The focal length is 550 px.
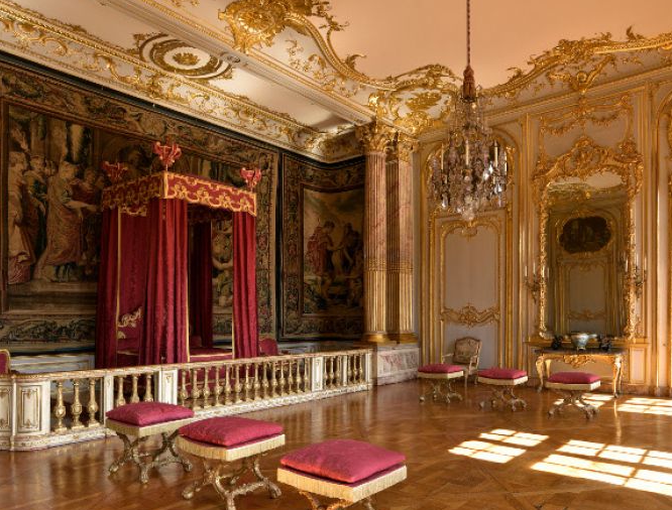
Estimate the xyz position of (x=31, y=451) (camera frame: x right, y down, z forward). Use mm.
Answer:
(-2597, 1677, 4750)

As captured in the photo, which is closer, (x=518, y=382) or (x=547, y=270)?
(x=518, y=382)

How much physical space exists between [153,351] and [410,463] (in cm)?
332

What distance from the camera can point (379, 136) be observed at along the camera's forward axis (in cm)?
946

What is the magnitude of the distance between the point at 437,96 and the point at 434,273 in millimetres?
3101

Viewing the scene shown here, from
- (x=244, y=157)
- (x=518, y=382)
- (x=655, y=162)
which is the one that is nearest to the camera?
(x=518, y=382)

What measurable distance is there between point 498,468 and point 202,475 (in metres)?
2.21

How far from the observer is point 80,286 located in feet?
23.8

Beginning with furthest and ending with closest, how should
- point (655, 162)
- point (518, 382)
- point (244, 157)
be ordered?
1. point (244, 157)
2. point (655, 162)
3. point (518, 382)

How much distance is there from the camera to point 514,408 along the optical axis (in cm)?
658

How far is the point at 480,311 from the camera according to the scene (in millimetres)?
9374

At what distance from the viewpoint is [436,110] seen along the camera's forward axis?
952cm

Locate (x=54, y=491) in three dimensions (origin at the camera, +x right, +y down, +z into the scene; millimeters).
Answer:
(-1867, 1573, 3690)

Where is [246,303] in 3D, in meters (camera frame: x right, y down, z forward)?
(-1.16, 0.64, 7.22)

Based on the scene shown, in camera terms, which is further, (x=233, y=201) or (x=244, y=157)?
(x=244, y=157)

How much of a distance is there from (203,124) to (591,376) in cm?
669

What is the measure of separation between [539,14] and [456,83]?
2.11 metres

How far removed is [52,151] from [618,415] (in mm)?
7547

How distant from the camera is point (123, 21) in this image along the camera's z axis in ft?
21.8

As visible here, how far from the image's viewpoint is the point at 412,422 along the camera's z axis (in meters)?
5.87

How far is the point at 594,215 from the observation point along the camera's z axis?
837 cm

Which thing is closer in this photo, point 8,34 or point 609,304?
point 8,34

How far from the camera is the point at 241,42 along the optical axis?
22.6 feet
